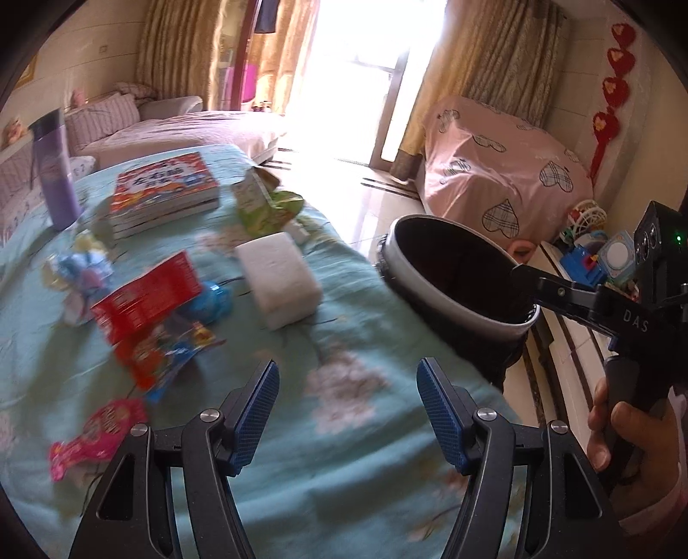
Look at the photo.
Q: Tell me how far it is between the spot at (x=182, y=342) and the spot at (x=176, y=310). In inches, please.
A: About 1.1in apart.
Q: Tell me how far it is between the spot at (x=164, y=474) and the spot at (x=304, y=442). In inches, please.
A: About 4.1in apart.
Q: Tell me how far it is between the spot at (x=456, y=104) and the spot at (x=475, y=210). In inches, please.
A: About 34.1in apart.
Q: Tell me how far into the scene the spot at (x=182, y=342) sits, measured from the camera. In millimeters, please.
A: About 156mm from the camera.
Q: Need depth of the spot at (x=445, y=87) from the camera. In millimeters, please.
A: Roughly 1350mm.
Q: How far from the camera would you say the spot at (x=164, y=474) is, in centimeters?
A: Close to 5.3cm.
